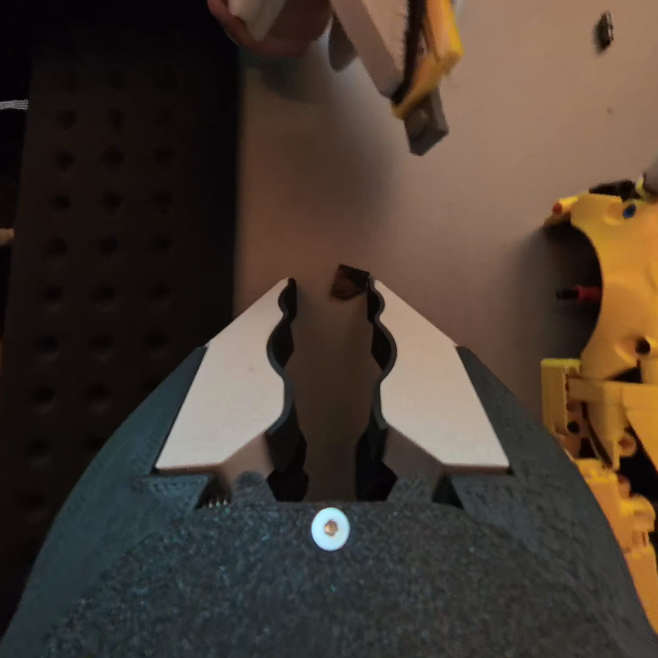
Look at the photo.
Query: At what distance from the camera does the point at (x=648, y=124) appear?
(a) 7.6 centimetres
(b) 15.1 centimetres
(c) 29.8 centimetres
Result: b
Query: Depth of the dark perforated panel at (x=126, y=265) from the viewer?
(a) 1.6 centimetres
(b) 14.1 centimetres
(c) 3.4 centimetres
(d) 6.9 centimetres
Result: b
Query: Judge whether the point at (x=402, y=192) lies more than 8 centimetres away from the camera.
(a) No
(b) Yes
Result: b
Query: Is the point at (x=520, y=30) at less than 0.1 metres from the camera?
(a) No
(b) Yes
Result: a
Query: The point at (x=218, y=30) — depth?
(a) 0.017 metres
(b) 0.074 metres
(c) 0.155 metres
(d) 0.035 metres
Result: c
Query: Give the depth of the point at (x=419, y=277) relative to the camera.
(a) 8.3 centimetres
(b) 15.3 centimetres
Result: b
